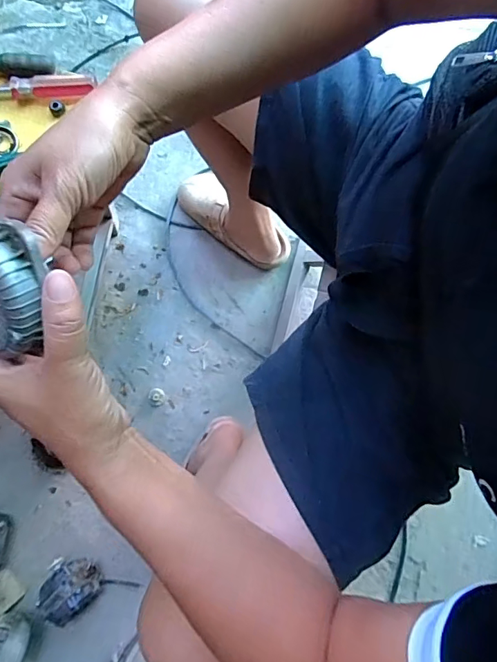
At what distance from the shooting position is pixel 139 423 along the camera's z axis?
2.743ft

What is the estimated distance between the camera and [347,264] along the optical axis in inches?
16.59

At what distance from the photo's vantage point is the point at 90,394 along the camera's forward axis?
258mm

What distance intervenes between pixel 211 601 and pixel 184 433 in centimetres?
56.2

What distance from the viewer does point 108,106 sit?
0.249 metres

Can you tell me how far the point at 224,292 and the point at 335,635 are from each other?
62.7 cm

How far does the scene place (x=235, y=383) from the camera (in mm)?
854

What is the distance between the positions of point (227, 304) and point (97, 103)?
62.0 centimetres

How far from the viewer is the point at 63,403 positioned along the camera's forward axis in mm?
254

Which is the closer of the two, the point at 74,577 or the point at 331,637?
the point at 331,637

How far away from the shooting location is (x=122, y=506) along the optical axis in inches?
10.98

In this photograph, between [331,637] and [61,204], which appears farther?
[331,637]

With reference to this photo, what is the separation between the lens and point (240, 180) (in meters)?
0.695

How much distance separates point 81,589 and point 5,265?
26.58 inches

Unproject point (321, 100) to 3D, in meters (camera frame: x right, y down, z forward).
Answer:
(0.074, -0.242, 0.462)

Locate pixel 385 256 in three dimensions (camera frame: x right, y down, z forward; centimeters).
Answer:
(11.3, -6.6, 39.6)

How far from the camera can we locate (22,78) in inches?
16.21

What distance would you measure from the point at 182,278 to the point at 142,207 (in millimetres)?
166

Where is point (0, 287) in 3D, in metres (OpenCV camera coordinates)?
(-0.129, -0.023, 0.223)

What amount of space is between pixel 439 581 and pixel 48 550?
672 mm

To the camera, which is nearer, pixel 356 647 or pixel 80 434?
pixel 80 434

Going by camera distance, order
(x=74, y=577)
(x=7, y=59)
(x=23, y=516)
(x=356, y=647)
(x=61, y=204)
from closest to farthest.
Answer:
(x=61, y=204)
(x=356, y=647)
(x=7, y=59)
(x=74, y=577)
(x=23, y=516)

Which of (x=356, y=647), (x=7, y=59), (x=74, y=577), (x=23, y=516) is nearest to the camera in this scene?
(x=356, y=647)
